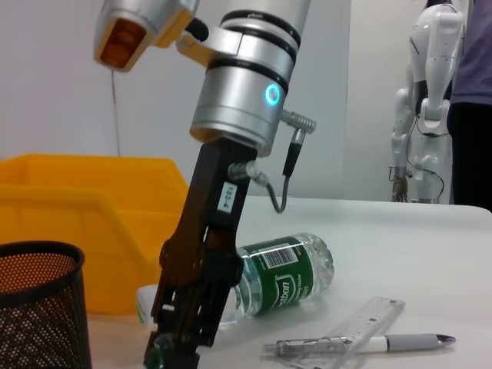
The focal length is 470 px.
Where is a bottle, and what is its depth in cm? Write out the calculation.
Position in the image: (280, 277)
Edges: (265, 242), (281, 306)
Apparent span = √((281 − 265)² + (306 − 242)²) = 66 px
Physical span ≈ 5.7 cm
Depth = focal length × physical span ÷ apparent span = 470 × 5.7 ÷ 66 = 40.6 cm
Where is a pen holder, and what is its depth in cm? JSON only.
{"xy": [38, 308], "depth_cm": 25.8}
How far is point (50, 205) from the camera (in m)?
0.403
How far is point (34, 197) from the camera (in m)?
0.404
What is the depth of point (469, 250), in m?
0.554
